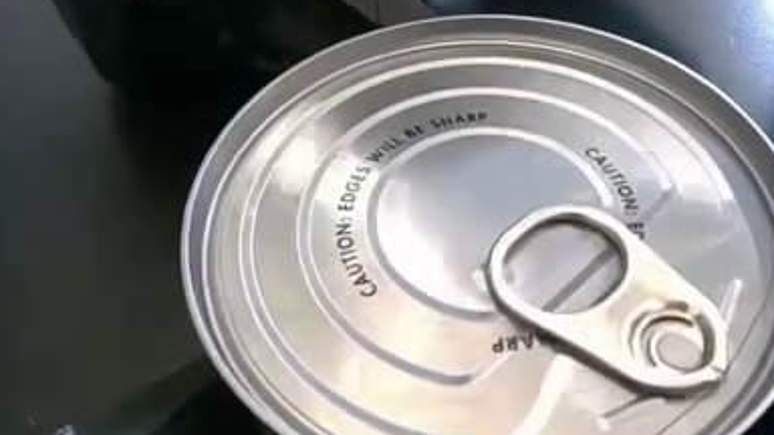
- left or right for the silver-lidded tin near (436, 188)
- Left, I think.
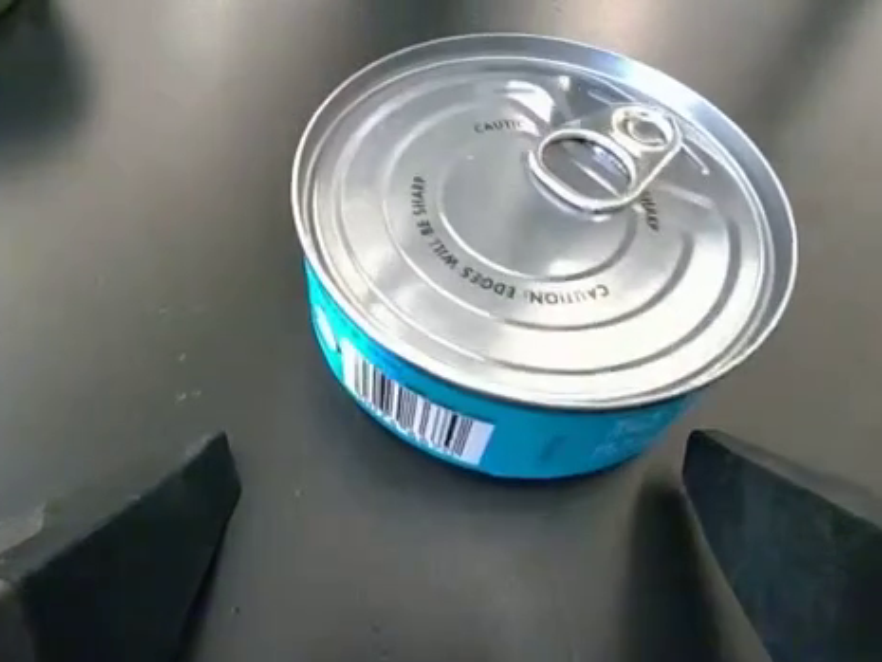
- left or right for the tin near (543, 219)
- Right, I think.
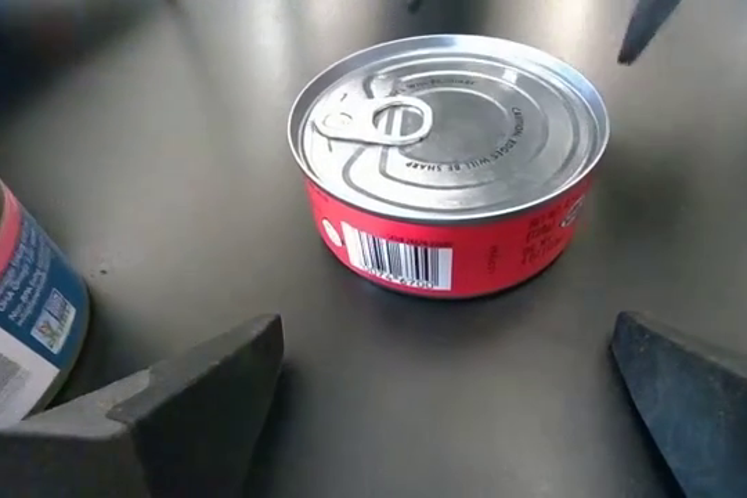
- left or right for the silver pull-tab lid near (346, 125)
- Left, I think.
